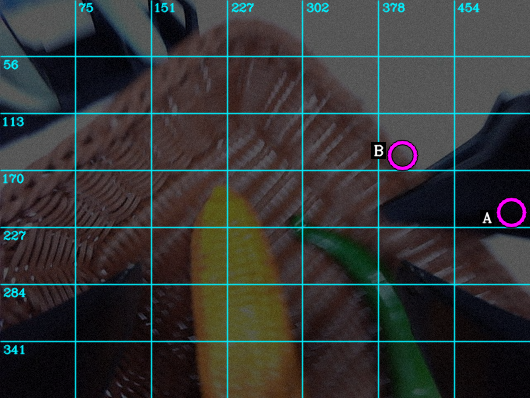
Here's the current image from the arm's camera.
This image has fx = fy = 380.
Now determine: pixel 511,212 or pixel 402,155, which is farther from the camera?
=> pixel 402,155
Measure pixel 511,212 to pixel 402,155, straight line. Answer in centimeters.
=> 6.9 cm
